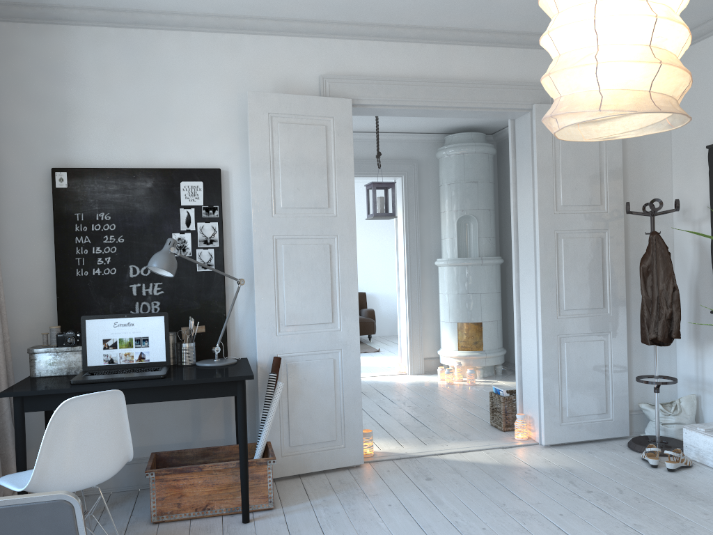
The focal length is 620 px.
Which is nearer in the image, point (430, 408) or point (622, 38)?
point (622, 38)

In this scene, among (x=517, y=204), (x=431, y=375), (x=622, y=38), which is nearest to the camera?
(x=622, y=38)

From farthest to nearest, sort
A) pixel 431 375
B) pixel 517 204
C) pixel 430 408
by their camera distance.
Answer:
pixel 431 375
pixel 430 408
pixel 517 204

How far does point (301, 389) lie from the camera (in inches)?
149

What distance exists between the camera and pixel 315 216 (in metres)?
3.83

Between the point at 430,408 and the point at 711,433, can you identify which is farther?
the point at 430,408

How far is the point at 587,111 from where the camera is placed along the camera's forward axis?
1.37m

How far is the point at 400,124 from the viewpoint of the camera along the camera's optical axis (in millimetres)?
6695

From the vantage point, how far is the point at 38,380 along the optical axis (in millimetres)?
3166

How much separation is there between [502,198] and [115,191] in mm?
4944

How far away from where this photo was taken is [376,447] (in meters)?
4.38

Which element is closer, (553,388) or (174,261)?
(174,261)

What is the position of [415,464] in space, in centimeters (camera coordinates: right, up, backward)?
(38, -120, -397)

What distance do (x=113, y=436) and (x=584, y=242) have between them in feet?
10.6

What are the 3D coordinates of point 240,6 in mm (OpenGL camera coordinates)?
(-675, 1584, -3593)

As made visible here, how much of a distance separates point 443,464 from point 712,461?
1609mm

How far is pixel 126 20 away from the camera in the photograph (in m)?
3.62

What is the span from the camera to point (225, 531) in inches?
120

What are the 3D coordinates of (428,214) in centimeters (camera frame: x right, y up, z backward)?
(85, 76, -731)

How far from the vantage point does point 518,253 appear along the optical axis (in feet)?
15.0

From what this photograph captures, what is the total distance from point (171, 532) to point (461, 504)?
4.91 ft

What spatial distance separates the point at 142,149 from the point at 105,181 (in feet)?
0.96

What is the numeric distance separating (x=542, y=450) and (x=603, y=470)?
501mm
